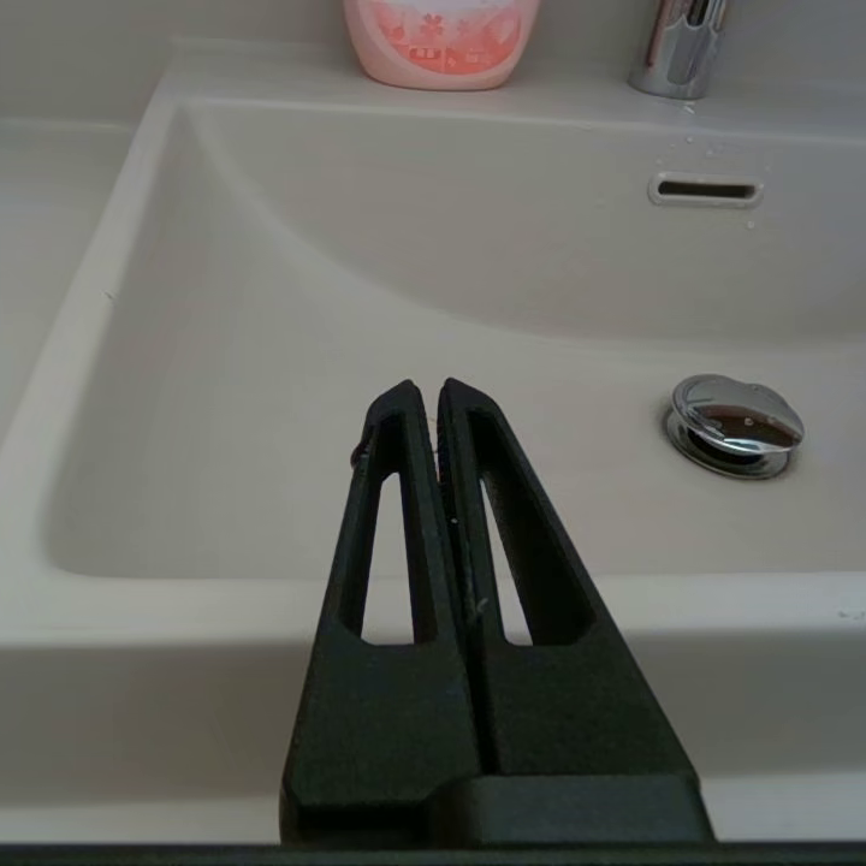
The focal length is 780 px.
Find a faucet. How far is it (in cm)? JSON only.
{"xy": [672, 70], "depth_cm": 45.2}
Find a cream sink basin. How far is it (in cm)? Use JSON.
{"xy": [367, 236], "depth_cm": 42.3}
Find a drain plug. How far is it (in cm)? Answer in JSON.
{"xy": [730, 422], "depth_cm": 39.1}
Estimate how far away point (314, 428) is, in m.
0.335
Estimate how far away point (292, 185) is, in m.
0.408
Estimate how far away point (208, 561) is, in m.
0.245
